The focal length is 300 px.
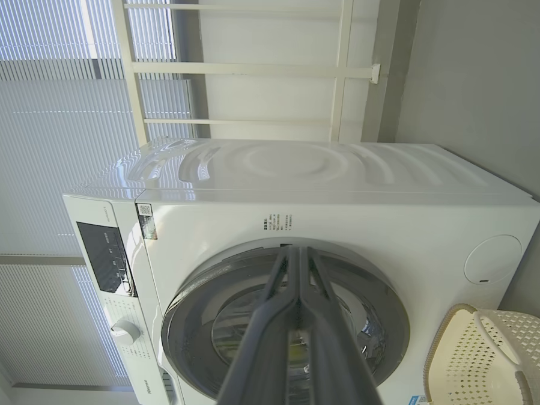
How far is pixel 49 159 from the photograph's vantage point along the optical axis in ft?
4.13

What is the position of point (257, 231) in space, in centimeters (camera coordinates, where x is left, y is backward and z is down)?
(2.0, -47.0, 4.6)

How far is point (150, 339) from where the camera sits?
0.60 meters

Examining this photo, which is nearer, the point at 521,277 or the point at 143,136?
the point at 521,277

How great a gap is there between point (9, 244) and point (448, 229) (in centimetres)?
183.6

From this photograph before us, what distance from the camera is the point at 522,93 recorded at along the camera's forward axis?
49.1cm

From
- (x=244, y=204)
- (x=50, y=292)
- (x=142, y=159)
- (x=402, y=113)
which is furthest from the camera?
(x=50, y=292)

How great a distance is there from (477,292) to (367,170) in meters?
0.30

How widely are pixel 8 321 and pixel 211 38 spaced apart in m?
1.87

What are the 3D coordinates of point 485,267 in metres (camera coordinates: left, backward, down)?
(-0.372, -0.478, 0.113)

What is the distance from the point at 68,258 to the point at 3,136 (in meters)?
0.60

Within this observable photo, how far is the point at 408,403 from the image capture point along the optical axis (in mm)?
673

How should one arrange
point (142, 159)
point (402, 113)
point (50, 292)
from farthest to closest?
point (50, 292) > point (402, 113) > point (142, 159)

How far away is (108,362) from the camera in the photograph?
5.727ft

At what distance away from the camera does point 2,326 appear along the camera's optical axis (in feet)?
5.51

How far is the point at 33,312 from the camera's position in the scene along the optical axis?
1618mm

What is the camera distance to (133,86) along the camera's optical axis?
103.7 centimetres

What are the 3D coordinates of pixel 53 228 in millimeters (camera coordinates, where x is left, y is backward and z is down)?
(999, -1394, 121)

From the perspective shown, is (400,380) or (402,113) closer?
(400,380)

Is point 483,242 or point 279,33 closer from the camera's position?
point 483,242

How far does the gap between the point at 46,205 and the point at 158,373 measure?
1.09 meters

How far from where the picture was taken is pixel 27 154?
4.119 ft

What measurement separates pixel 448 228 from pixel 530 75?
1.032ft
